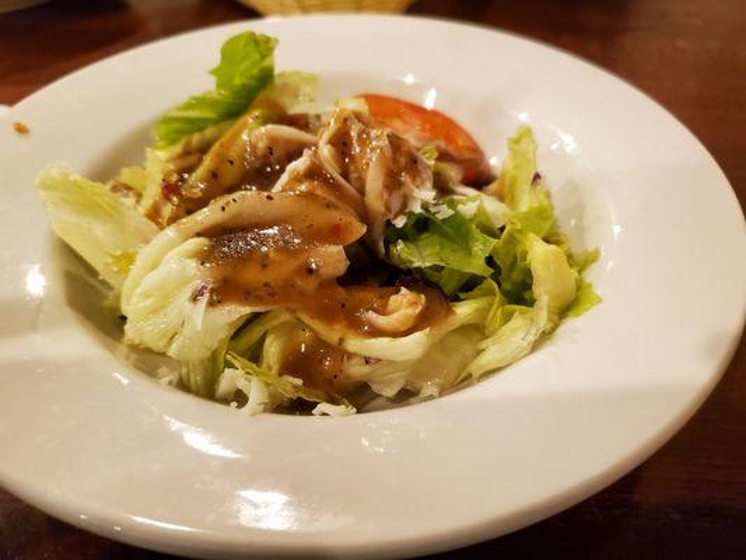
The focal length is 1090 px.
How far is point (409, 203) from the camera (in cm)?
32.1
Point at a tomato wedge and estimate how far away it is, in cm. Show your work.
Pixel: (431, 133)
Opposite edges: (363, 94), (490, 171)
Size in the image = √((490 − 363)² + (171 − 94)²) = 149 px
Physical size ≈ 5.1 cm
Depth = focal length × physical size / size in the image = 1090 × 5.1 / 149 = 37.3 cm
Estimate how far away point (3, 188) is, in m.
0.339
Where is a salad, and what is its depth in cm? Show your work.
Pixel: (319, 247)
Opposite edges: (46, 209), (592, 289)
Size in the image = √((592 − 46)² + (289 − 209)²) = 552 px
Physical size ≈ 16.0 cm
Depth = focal length × physical size / size in the image = 1090 × 16.0 / 552 = 31.6 cm
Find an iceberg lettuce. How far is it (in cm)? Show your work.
Pixel: (94, 221)
Opposite edges: (42, 171), (133, 261)
Size in the image = √((133 − 42)² + (261 − 171)²) = 128 px
Physical size ≈ 3.8 cm
Depth = focal length × physical size / size in the image = 1090 × 3.8 / 128 = 32.4 cm
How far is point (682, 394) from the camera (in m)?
0.259
